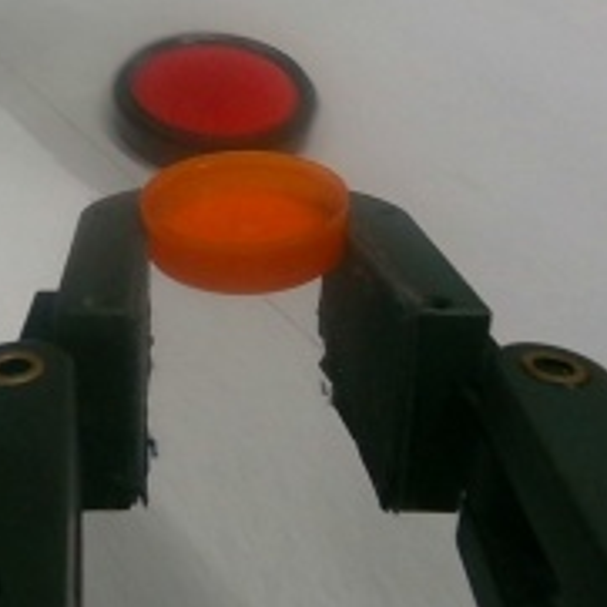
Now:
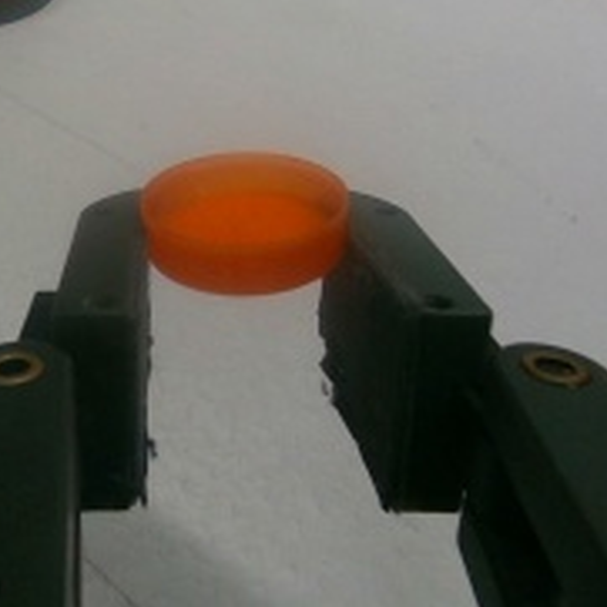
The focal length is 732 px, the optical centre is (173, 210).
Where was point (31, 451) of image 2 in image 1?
on the gripper
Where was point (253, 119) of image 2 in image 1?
hidden
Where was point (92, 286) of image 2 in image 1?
on the gripper
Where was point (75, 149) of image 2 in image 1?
hidden
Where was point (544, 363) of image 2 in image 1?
on the gripper
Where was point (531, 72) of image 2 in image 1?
out of view
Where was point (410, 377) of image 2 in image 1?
on the gripper
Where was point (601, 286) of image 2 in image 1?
out of view
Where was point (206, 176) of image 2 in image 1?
moved
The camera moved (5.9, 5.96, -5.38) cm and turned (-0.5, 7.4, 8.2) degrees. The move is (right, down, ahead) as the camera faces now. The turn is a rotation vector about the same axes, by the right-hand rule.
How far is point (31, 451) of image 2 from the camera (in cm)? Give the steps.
Same point in image 1: it moves with the camera, so can't triangulate
Depth ≈ 5.8 cm
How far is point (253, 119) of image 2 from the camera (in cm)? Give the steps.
Same point in image 1: hidden, so can't triangulate
Depth ≈ 24.5 cm
